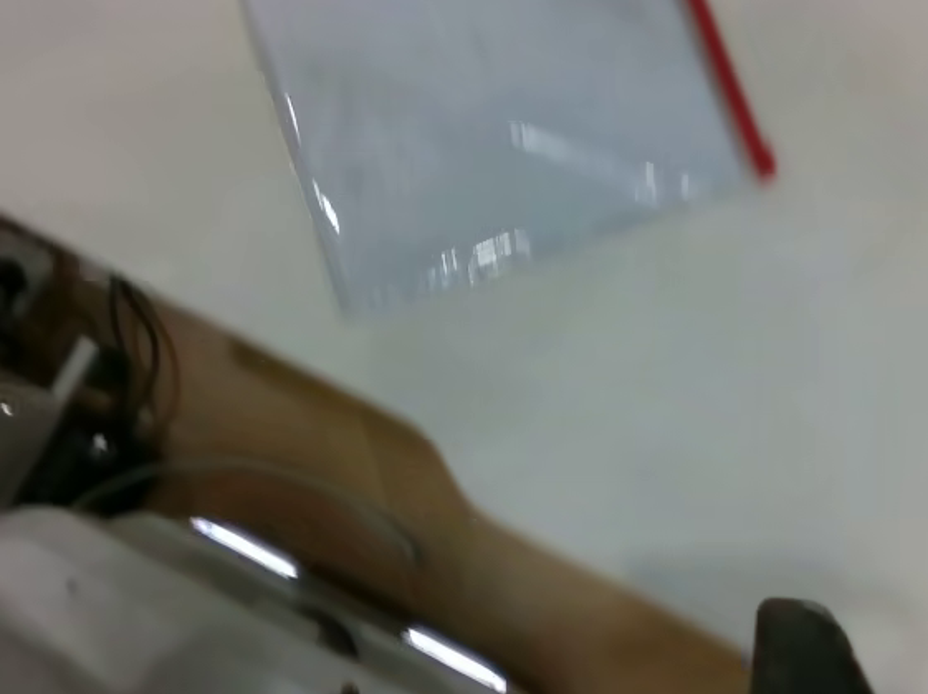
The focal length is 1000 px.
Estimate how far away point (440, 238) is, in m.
0.530
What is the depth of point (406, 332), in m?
0.527
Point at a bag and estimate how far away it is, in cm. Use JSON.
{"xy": [482, 139], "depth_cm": 53.4}
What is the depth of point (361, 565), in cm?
137.7
